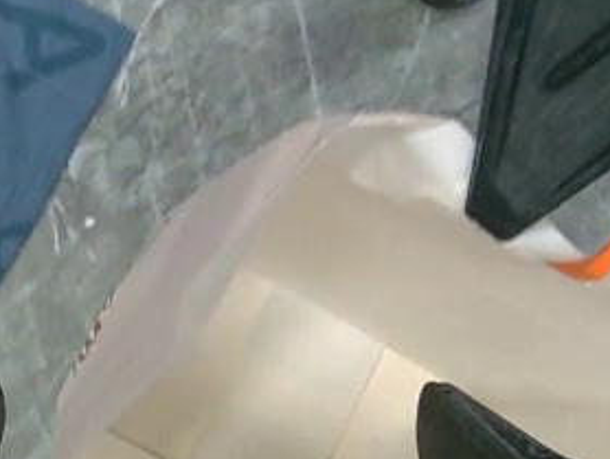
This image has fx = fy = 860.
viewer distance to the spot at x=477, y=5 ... 553 mm.
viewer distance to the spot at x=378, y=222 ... 218 mm.
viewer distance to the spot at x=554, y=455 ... 108 mm.
